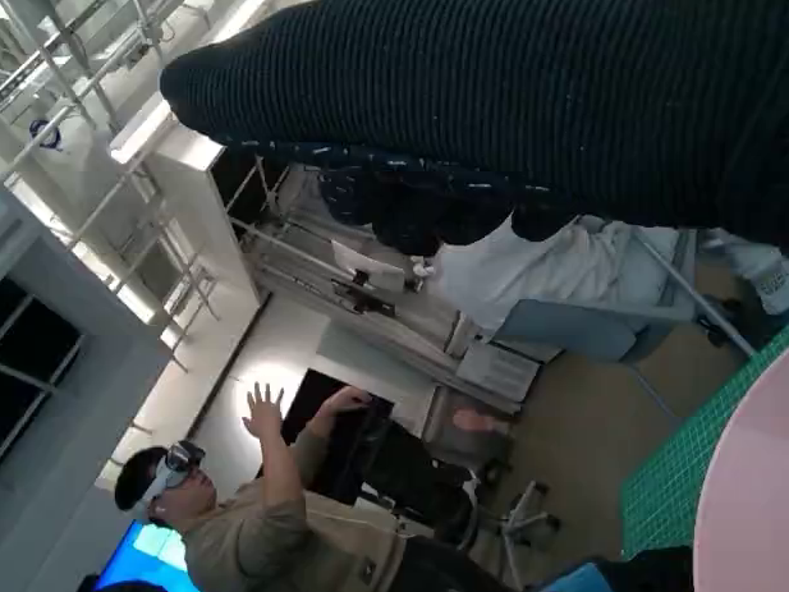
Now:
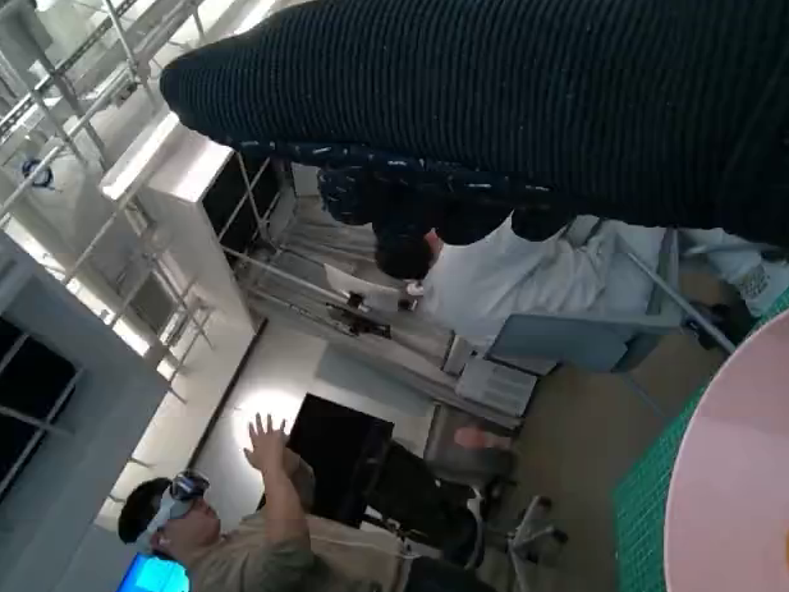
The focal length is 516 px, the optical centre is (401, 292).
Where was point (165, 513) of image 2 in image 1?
[161, 482]
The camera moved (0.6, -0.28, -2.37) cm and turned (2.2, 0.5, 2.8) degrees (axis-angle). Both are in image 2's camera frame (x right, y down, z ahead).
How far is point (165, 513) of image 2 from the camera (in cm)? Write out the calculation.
Match in image 1: (161, 482)
Lens distortion: small
Corrected for the turn = (161, 482) rotated by (-2.2, -0.5, -2.8) degrees = (162, 518)
Shift in y = 518 − 513 = 5 px, too small to triangulate
Depth by eye ≈ 123.1 cm
